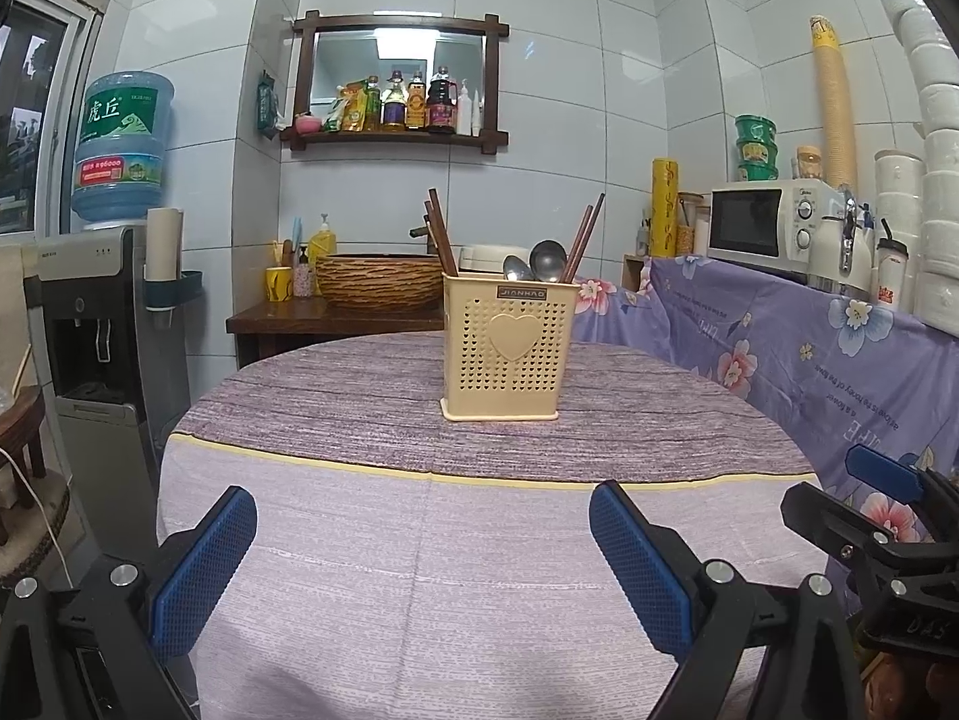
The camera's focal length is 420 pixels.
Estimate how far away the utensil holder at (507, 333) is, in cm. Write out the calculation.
True size ≈ 13.6 cm
Edges: (444, 347), (568, 349)
Apparent size = √((568 − 444)² + (349 − 347)²) = 124 px
Depth = focal length × true size / apparent size = 420 × 13.6 / 124 = 46.1 cm
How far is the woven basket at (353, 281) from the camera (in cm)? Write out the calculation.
True size ≈ 13.4 cm
Edges: (378, 255), (378, 309)
Apparent size = 309 − 255 = 54 px
Depth = focal length × true size / apparent size = 420 × 13.4 / 54 = 104.2 cm
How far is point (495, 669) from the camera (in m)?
0.164
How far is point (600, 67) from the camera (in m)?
1.192
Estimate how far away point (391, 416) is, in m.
0.456
